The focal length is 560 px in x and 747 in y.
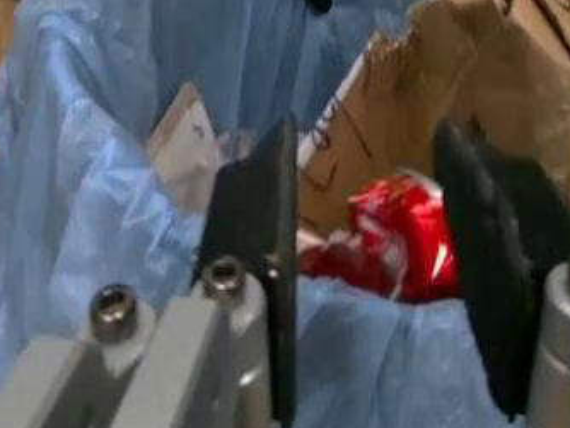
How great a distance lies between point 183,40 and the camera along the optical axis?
0.287 metres

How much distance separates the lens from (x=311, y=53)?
0.322 metres

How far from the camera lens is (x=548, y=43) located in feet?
0.564

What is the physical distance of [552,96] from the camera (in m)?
0.175

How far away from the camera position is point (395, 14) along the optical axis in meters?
0.309
